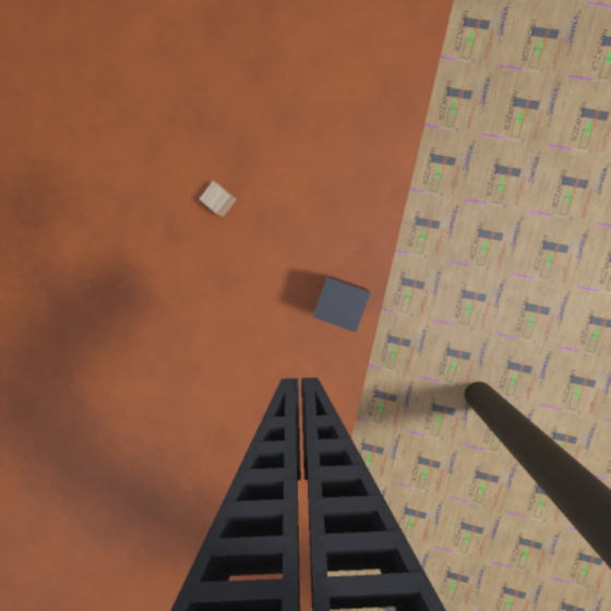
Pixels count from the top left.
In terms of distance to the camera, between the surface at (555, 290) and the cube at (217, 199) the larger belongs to the surface at (555, 290).
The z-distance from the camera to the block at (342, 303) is 13.8 inches.
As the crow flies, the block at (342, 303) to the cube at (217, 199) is 7.1 inches.
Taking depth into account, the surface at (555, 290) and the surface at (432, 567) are 40.0 inches apart.
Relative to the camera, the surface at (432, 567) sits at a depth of 48.3 inches.
